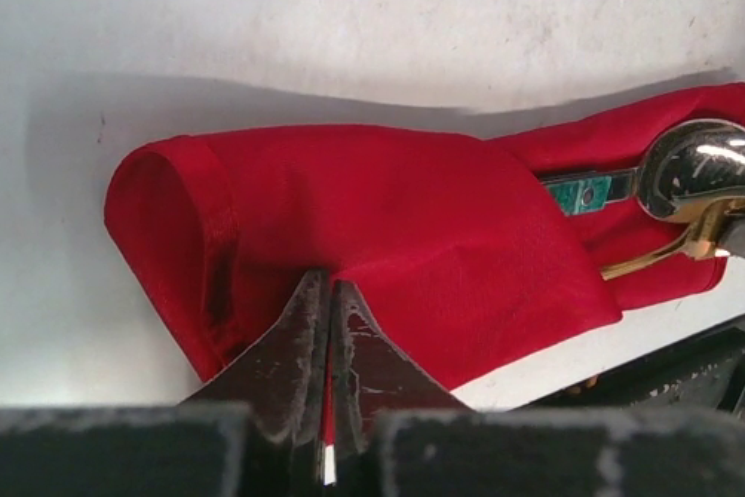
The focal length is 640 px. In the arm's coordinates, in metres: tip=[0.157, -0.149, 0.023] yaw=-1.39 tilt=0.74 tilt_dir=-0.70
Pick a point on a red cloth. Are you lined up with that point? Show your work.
Red cloth: pixel (416, 211)
Where the gripper would land if lowered vertically: (289, 261)
Offset right in the picture: about 0.021 m
Offset up in the picture: about 0.016 m
Picture right, in the arm's axes = (cos(yaw), sin(yaw)) = (cos(-1.39), sin(-1.39)) = (0.180, -0.984)
Picture up, in the arm's axes = (-sin(yaw), cos(yaw)) = (0.984, 0.180)
Move = offset right * picture right + offset up * picture up = 0.021 * (0.180, -0.984) + 0.016 * (0.984, 0.180) = (0.020, -0.018) m
Goal = tip + move = (0.157, -0.149) + (0.020, -0.018) = (0.177, -0.167) m
Distance to move = sqrt(0.020^2 + (-0.018)^2) = 0.027 m
Lined up (within 0.02 m)? 0.027 >= 0.02, so no
